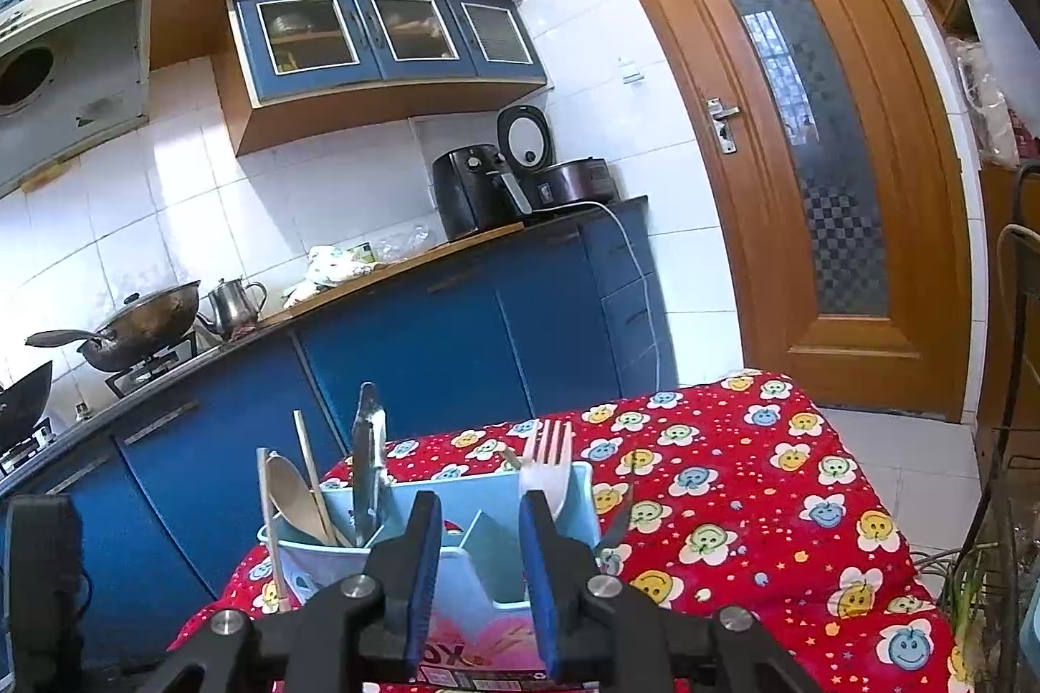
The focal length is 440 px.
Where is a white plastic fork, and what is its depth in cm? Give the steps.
Pixel: (545, 459)
Endpoints: (521, 467), (569, 471)
Apparent size = √((569 - 521)² + (471 - 467)²) = 48 px
Physical size ≈ 2.5 cm
Distance = focal length · physical size / apparent size = 440 · 2.5 / 48 = 22.9 cm
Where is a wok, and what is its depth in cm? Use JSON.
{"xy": [150, 323], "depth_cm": 68.9}
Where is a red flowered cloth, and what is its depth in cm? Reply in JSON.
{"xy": [755, 510], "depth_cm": 25.3}
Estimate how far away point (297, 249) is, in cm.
118.5
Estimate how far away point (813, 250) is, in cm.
97.9
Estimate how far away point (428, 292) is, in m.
0.89
